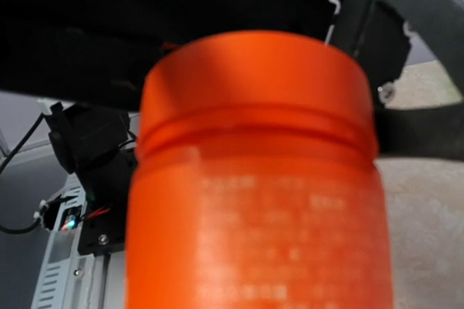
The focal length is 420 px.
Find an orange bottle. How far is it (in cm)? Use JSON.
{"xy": [259, 254], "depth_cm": 5.8}
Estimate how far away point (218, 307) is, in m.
0.057
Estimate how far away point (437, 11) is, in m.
0.082
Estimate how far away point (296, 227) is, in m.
0.060
